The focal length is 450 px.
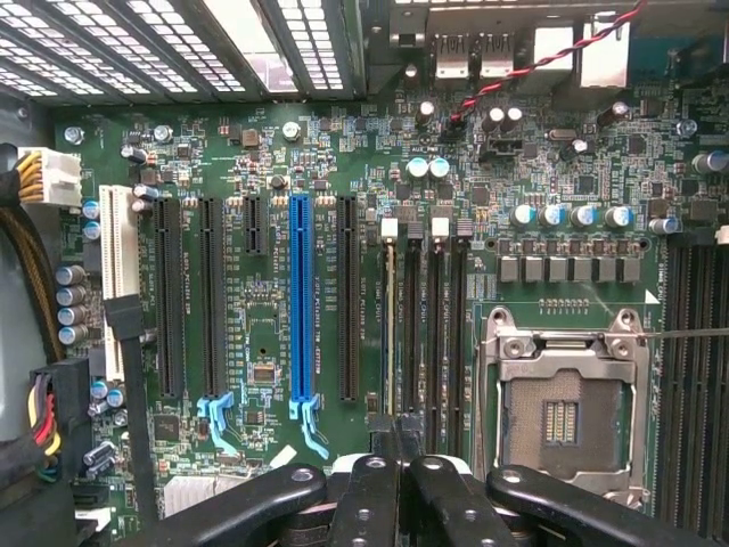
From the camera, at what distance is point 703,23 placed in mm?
169

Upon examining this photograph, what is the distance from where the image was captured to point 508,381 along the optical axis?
0.657 ft

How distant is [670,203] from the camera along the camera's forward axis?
195 millimetres

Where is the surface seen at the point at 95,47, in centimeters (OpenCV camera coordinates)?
(-8.9, -7.7, 14.7)

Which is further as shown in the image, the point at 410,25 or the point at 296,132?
the point at 296,132

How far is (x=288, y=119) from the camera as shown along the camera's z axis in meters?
0.201

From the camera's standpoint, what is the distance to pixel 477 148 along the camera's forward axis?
0.198 metres

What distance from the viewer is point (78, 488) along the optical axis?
0.708 feet

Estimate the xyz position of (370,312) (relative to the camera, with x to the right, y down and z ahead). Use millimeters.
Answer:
(3, 15, 205)

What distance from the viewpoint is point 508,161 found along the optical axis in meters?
0.198

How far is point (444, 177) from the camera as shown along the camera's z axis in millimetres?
195

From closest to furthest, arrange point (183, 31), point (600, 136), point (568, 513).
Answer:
point (568, 513)
point (183, 31)
point (600, 136)

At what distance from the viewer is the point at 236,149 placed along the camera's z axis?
0.667 feet

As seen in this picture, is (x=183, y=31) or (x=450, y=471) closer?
(x=450, y=471)

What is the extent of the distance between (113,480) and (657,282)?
0.273m

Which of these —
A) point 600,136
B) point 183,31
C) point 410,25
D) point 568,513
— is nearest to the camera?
point 568,513

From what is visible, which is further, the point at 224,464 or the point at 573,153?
the point at 224,464

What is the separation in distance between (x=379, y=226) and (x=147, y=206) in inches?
4.09

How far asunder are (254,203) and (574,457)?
184 mm

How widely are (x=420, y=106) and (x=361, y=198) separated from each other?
4.6 cm

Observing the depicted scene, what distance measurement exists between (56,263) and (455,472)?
0.655ft

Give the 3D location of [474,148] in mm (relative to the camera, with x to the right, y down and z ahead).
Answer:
(49, -58, 198)

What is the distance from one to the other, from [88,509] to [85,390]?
2.38 inches
